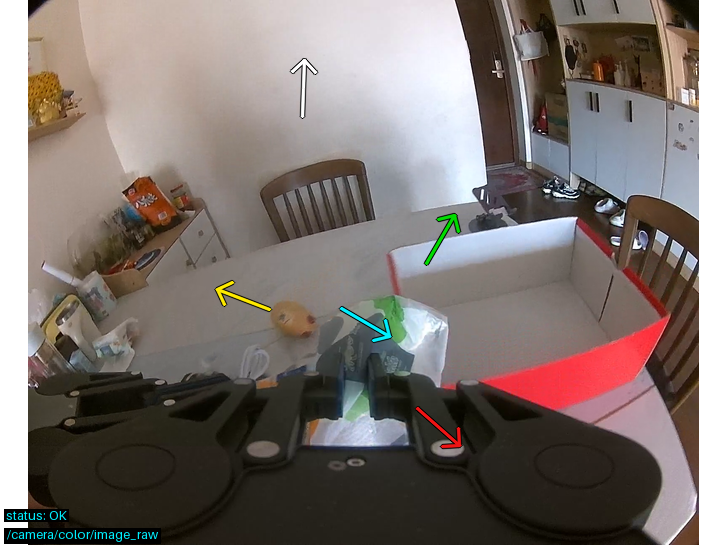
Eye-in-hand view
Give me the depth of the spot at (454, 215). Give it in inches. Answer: Approx. 25.8 inches
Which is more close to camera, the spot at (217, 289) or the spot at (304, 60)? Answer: The spot at (217, 289)
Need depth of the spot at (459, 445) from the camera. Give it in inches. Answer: Approx. 2.2 inches
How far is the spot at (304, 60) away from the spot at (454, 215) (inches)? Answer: Approx. 35.3 inches
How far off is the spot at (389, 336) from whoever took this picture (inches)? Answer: Approx. 5.9 inches
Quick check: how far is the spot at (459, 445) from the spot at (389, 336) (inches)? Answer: Approx. 3.7 inches
